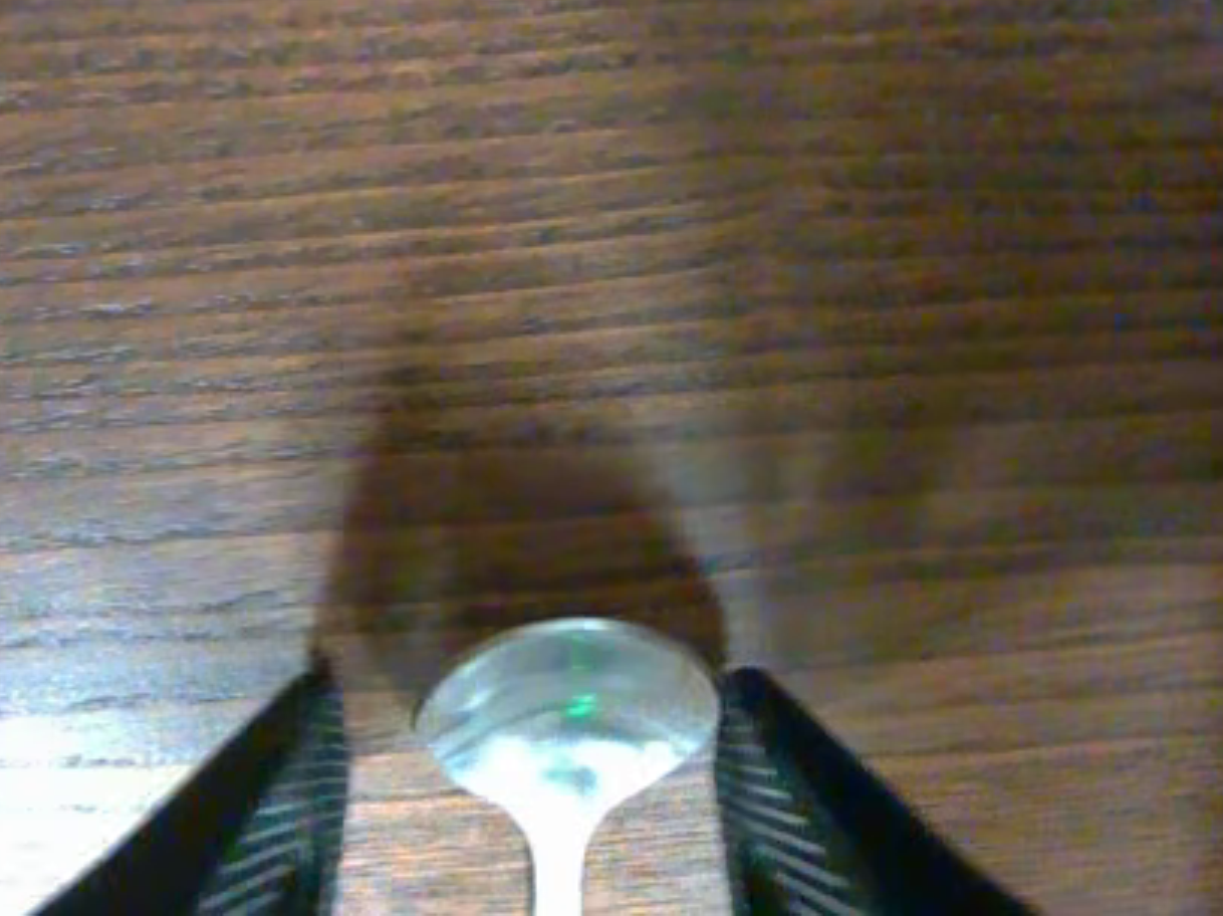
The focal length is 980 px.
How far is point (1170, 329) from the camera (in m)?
0.088
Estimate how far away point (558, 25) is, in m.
0.077
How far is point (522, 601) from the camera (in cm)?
9.4
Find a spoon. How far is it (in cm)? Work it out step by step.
Position in the image: (567, 715)
Edge pixels: (456, 667), (631, 796)
Apparent size = sqrt((631 - 456)**2 + (796 - 667)**2) = 217 px
Physical size ~ 2.1 cm
Depth = focal length * physical size / apparent size = 980 * 2.1 / 217 = 9.5 cm
